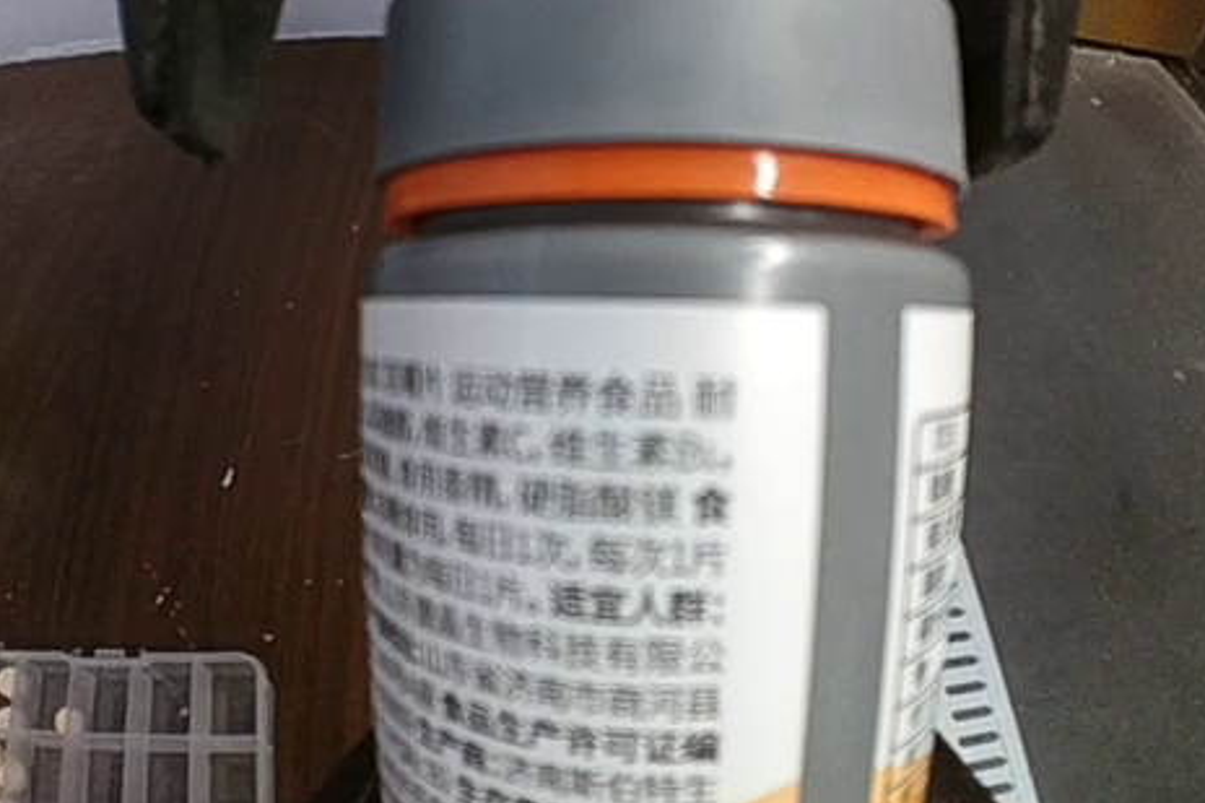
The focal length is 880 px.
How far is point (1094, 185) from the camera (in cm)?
55.0
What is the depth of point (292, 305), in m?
0.410
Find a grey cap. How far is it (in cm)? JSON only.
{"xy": [608, 29], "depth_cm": 5.2}
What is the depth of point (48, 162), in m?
0.470
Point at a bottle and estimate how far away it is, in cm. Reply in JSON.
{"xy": [668, 365], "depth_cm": 5.1}
